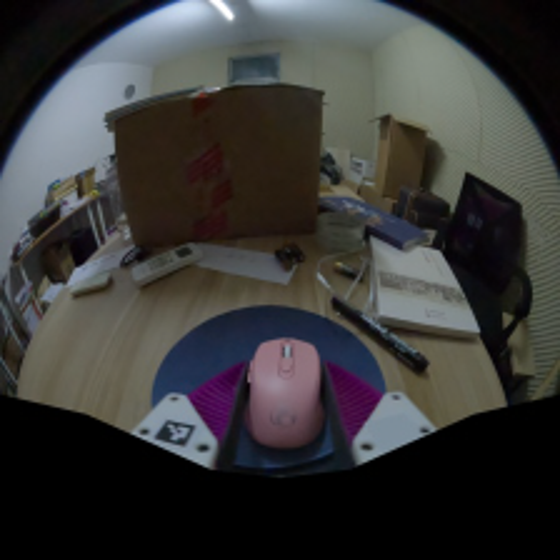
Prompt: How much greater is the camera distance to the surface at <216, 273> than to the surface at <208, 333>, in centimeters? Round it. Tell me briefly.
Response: About 11 centimetres further away.

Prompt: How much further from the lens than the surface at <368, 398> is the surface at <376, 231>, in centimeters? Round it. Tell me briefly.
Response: I'd say 31 centimetres.

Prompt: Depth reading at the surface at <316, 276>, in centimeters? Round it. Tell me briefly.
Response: Approximately 34 centimetres.

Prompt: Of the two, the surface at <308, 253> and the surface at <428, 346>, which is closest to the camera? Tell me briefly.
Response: Pretty sure it's the surface at <428, 346>.

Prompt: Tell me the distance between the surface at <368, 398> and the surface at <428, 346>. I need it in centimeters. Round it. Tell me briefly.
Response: Around 17 centimetres, point to point.

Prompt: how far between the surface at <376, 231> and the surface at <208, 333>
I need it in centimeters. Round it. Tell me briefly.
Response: My estimate is 37 centimetres.

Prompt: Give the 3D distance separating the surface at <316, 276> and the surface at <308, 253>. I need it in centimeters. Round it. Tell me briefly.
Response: Around 7 centimetres.

